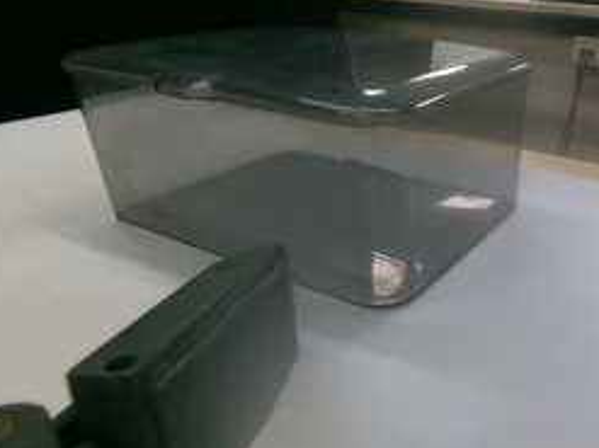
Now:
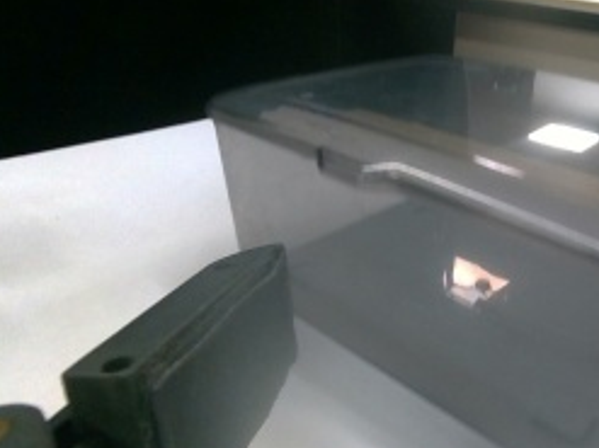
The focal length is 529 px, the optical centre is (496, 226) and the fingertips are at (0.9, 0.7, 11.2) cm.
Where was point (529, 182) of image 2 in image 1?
[322, 82]
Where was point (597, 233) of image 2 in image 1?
[341, 102]
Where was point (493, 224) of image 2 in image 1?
[287, 113]
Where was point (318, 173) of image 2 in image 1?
[160, 98]
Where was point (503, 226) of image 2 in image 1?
[287, 115]
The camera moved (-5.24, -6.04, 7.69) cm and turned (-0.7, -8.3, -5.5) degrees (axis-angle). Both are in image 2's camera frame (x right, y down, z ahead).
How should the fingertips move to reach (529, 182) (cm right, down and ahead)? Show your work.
In image 1: (322, 82)
Lens distortion: small
With the camera's turn undone = (322, 82) rotated by (0.7, 8.3, 5.5) degrees = (417, 68)
Parallax in y = 68 - 182 = -114 px
Pixels from centre = 68 - 226 = -158 px
Depth = (focal length * move down - pixels from centre * move ahead) / parallax = (529 * (-6.04) - (-158) * 7.69) / (-114) = (-3195.16 - (-1215.02)) / (-114) = -1980.14 / (-114) = 17.4 cm
Right of the camera = (x - centre x) * depth / focal length = (529 - 496) * 17.4 / 529 = 1.1 cm
Down from the camera = (y - centre y) * depth / focal length = (182 - 226) * 17.4 / 529 = -1.4 cm
From the fingertips = (right, down, depth) - fingertips = (1.1, -1.4, 17.4) - (0.9, 0.7, 11.2) = (0.2, -2.1, 6.2) cm
Between the fingers? no
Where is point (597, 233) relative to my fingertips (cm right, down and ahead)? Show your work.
In image 1: (341, 102)
Lens distortion: small
With the camera's turn undone = (341, 102) rotated by (0.7, 8.3, 5.5) degrees = (433, 89)
Parallax in x = 433 - 597 = -164 px
Pixels from centre = 433 - 496 = -63 px
Depth = (focal length * move right - pixels from centre * move ahead) / parallax = (529 * (-5.24) - (-63) * 7.69) / (-164) = (-2771.96 - (-484.47)) / (-164) = -2287.49 / (-164) = 13.9 cm
Right of the camera = (x - centre x) * depth / focal length = (597 - 496) * 13.9 / 529 = 2.7 cm
Down from the camera = (y - centre y) * depth / focal length = (233 - 226) * 13.9 / 529 = 0.2 cm
From the fingertips = (right, down, depth) - fingertips = (2.7, 0.2, 13.9) - (0.9, 0.7, 11.2) = (1.8, -0.5, 2.7) cm
Between the fingers? no
